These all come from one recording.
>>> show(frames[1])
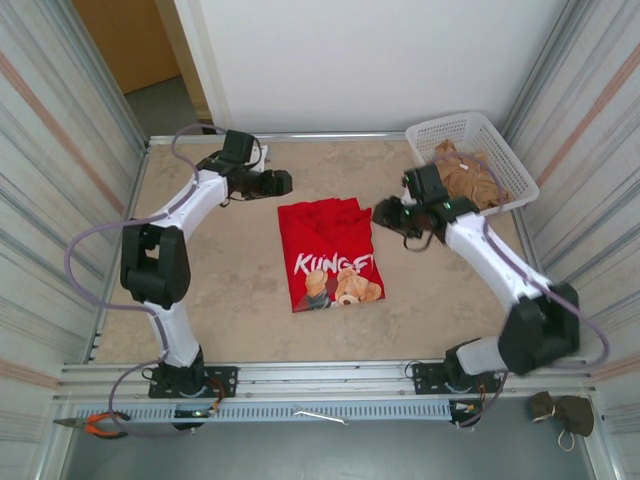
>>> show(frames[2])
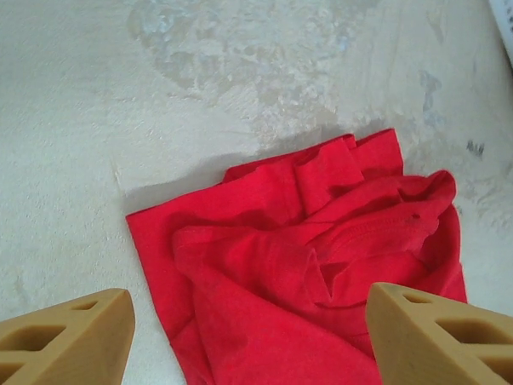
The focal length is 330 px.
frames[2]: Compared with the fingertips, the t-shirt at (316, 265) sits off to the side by 44mm right.
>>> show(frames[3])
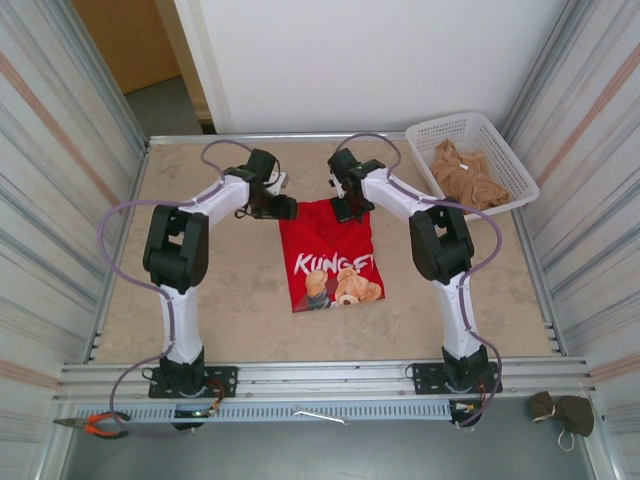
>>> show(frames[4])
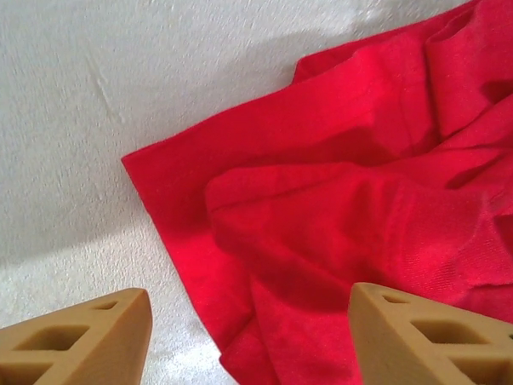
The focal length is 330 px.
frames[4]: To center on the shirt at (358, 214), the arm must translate right.
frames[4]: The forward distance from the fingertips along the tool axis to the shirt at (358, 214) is 22mm.
